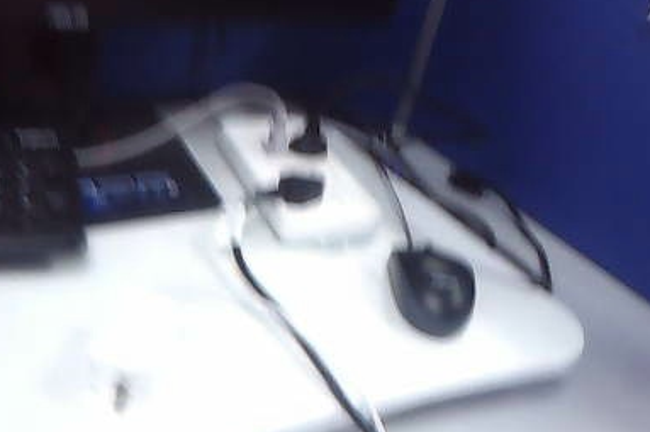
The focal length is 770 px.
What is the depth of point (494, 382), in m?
0.56
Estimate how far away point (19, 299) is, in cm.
52.0
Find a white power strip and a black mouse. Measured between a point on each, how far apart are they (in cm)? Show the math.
White power strip: at (345, 216), depth ~ 63.5 cm
Black mouse: at (431, 283), depth ~ 56.9 cm
Difference across the image ~ 8.2 cm
Depth difference = 63.5 - 56.9 = 6.6 cm
Total distance = sqrt(difference across the image**2 + depth difference**2) = sqrt(8.2**2 + 6.6**2) = 10.5 cm
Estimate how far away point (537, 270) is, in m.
0.80
